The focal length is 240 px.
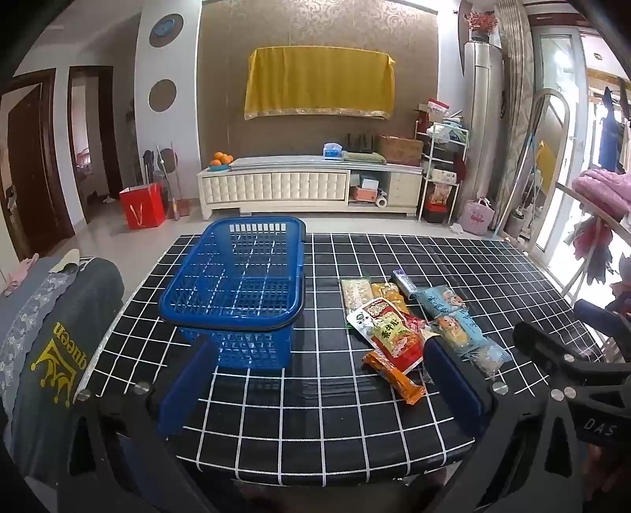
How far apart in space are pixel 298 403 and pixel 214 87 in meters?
2.228

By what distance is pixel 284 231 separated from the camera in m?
0.455

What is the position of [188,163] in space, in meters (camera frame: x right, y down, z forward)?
(-1.180, -0.909, 1.814)

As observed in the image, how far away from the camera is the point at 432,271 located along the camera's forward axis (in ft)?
1.758

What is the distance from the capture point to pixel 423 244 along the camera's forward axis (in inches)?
25.28

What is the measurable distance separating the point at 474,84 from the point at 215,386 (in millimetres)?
2365

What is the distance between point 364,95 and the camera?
5.116 ft

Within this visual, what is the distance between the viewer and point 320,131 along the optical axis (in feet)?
5.802

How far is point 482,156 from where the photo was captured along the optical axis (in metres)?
1.510

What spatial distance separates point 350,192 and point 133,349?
1.747 metres

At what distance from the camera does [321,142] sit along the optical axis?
1.825 m

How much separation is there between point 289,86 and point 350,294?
1.793 metres

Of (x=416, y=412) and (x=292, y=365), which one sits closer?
(x=416, y=412)

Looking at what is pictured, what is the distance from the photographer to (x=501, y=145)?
4.753 feet

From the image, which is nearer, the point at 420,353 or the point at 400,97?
the point at 420,353

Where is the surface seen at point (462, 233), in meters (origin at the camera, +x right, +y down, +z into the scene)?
(1.163, -0.257, 1.719)

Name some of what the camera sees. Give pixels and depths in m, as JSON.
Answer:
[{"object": "checked tablecloth", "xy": [394, 414], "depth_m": 0.265}, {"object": "blue basket", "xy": [237, 292], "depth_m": 0.459}]

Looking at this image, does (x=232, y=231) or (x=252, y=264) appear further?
(x=252, y=264)
